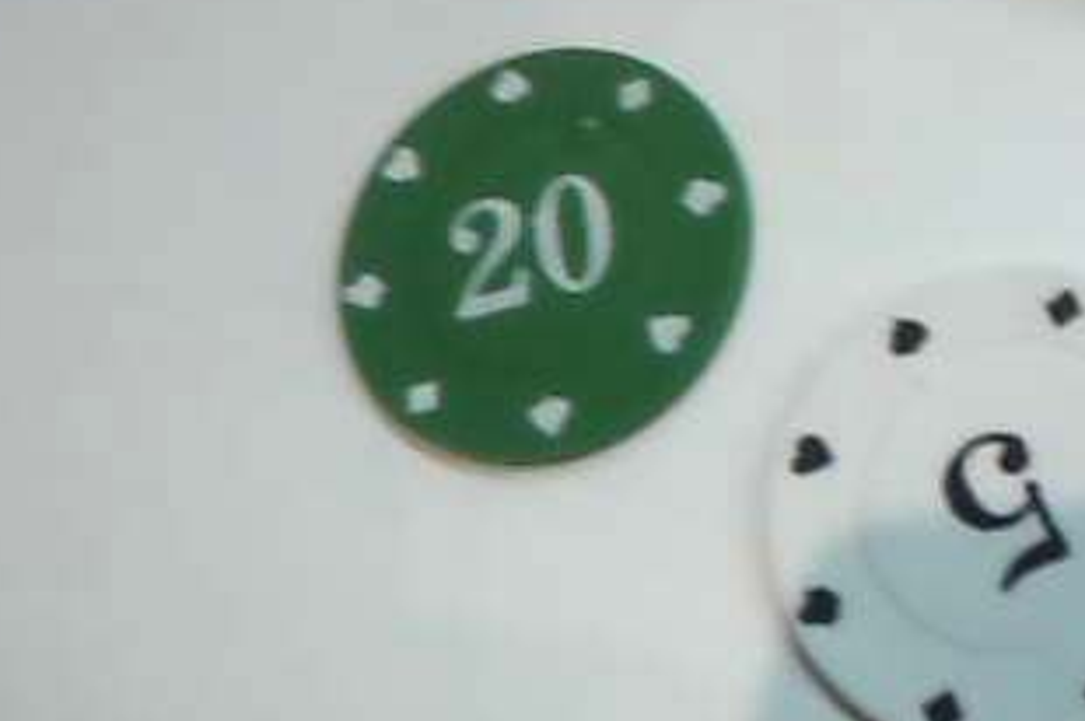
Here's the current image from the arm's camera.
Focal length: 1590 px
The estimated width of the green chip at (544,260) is 3.8 centimeters.
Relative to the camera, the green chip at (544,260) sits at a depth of 14.0 centimeters.
